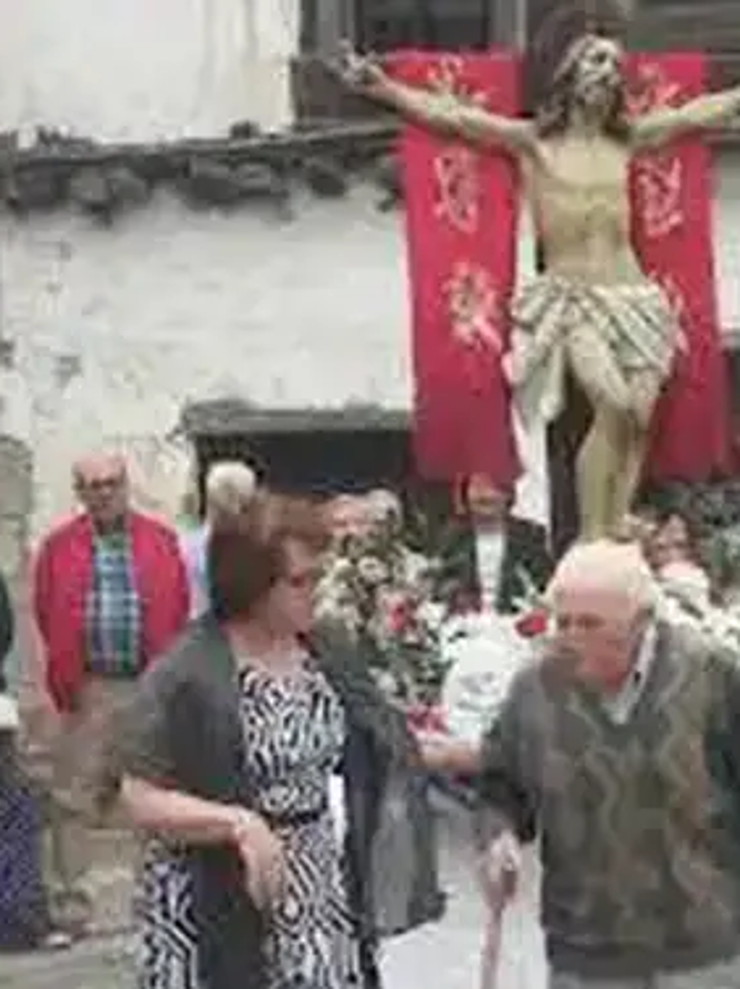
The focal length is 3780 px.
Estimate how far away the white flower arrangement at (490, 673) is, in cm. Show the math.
Endpoints: (477, 615), (477, 740)
Physical span ≈ 31.7 cm
Apparent span = 740 - 615 = 125 px
Distance from the camera = focal length · physical span / apparent span = 3780 · 31.7 / 125 = 958.6 cm
